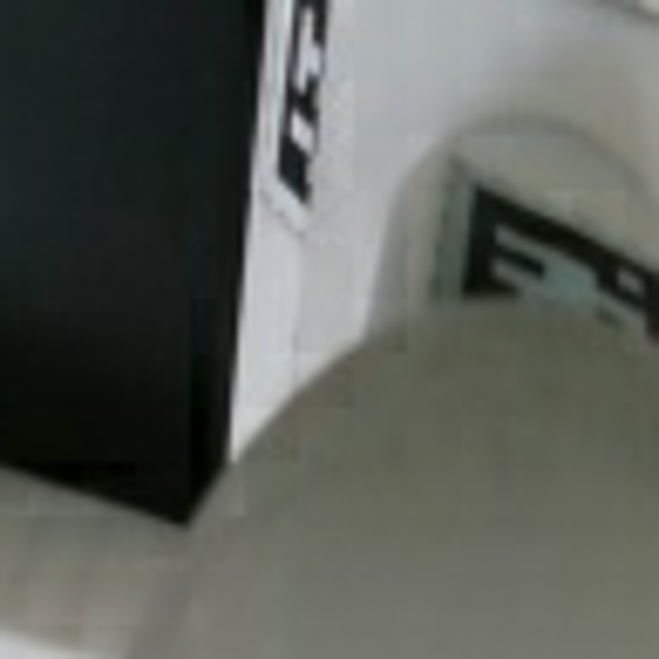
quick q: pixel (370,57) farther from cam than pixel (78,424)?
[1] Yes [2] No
[2] No
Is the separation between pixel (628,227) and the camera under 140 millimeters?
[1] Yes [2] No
[1] Yes
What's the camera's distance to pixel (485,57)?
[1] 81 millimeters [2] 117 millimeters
[2] 117 millimeters
